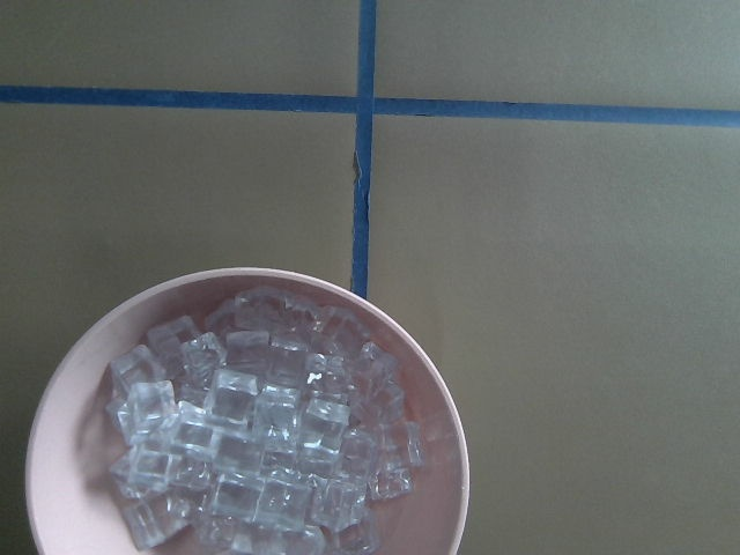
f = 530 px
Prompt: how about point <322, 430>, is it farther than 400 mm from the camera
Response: no

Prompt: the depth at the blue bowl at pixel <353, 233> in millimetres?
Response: not in this picture

